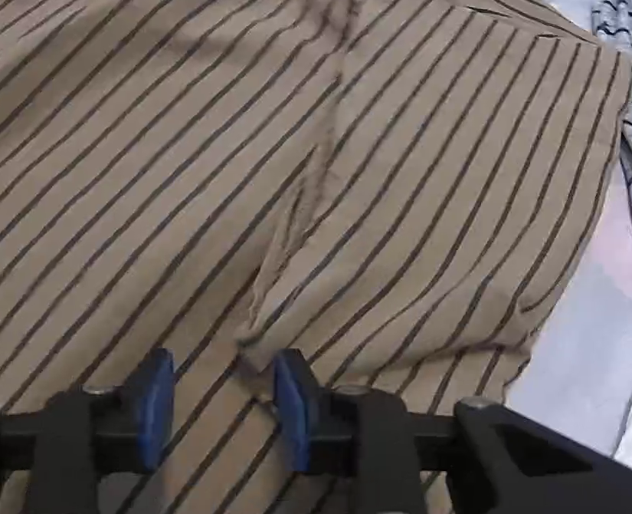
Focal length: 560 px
| range to point [230, 90] (cm) | 22 |
| sensor-to-point [466, 291] distance (cm) | 19 |
| additional distance point [626, 117] beyond point [420, 342] (cm) | 8 |
| point [594, 275] camera depth (cm) | 23 |
| est. distance point [420, 342] to point [230, 90] (cm) | 12 |
| distance camera to point [203, 321] (cm) | 17 |
| point [87, 1] camera distance (cm) | 21 |
